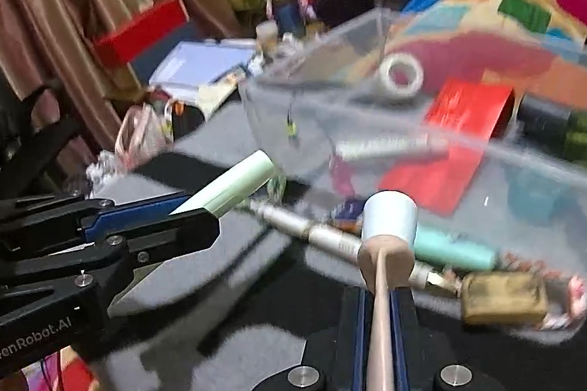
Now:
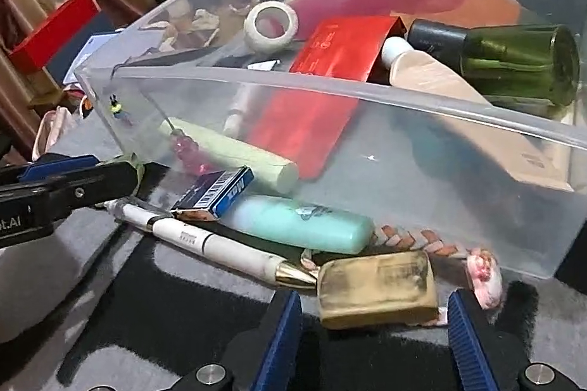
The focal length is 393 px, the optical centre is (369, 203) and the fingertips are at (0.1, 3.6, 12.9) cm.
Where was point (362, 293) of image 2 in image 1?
[496, 299]
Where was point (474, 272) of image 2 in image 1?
[573, 292]
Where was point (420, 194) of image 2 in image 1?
[529, 233]
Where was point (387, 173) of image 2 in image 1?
[503, 215]
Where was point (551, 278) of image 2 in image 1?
out of view
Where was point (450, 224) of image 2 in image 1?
[553, 257]
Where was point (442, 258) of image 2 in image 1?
[547, 281]
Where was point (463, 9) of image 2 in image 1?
[552, 78]
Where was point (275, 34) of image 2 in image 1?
[401, 85]
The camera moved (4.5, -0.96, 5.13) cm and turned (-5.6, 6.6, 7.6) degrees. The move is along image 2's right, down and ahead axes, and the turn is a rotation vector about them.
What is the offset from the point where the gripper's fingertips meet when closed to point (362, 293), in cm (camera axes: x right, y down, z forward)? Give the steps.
In image 1: (496, 299)
Lens distortion: too large to triangulate
Depth by eye ≈ 12.6 cm
Right of the camera = (x - centre x) · depth / focal length = (362 - 369) · 12.6 / 393 = -0.2 cm
Down from the camera = (y - centre y) · depth / focal length = (293 - 203) · 12.6 / 393 = 2.9 cm
Offset = (right, down, depth) - fingertips = (-0.2, 2.9, 12.6) - (0.1, 3.6, 12.9) = (-0.3, -0.7, -0.3) cm
Is that point where the fingertips would close? yes
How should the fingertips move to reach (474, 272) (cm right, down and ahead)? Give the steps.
In image 1: (573, 292)
Lens distortion: too large to triangulate
Depth by eye ≈ 12.4 cm
Right of the camera ≈ 3.4 cm
Down from the camera ≈ 2.3 cm
Offset = (right, down, depth) - fingertips = (3.4, 2.3, 12.4) - (0.1, 3.6, 12.9) = (3.3, -1.3, -0.5) cm
Is that point where the fingertips would close? maybe
